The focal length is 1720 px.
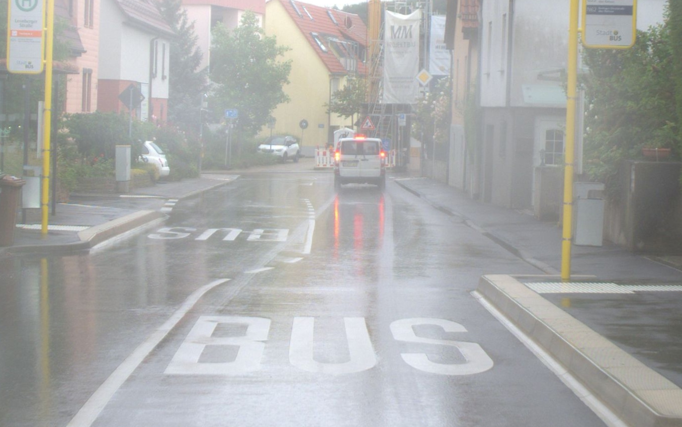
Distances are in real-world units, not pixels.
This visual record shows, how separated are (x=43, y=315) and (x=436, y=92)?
51.1 meters

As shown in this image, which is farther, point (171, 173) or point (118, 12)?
point (118, 12)

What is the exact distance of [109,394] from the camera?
10531 mm

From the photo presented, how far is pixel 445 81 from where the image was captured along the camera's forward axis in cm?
7522

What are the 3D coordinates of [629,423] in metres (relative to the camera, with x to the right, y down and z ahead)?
(1.38, 1.00, 8.31)

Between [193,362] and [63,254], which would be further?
[63,254]

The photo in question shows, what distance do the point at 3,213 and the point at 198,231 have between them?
7.30m

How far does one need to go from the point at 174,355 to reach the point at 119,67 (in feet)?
172

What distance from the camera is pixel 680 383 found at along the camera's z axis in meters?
8.23

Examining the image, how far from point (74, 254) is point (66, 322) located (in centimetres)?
216

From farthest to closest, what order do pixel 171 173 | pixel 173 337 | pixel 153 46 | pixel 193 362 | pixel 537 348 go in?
pixel 153 46
pixel 171 173
pixel 173 337
pixel 193 362
pixel 537 348

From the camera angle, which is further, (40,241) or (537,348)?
(40,241)

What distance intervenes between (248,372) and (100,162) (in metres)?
36.4

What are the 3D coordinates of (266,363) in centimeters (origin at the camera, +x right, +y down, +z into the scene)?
(-53, 106, 1233)

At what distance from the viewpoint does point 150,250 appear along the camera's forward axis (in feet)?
164

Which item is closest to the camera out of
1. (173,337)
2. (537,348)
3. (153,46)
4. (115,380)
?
(537,348)

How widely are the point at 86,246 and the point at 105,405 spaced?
46.4ft

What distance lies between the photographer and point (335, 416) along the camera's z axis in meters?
8.51

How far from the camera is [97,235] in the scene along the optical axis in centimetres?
2503

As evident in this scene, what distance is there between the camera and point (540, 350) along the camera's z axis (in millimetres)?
8404

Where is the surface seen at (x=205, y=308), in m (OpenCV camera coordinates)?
(-1.27, 0.89, 16.20)

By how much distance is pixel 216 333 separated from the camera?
1417cm

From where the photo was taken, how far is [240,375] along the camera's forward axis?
11.7m
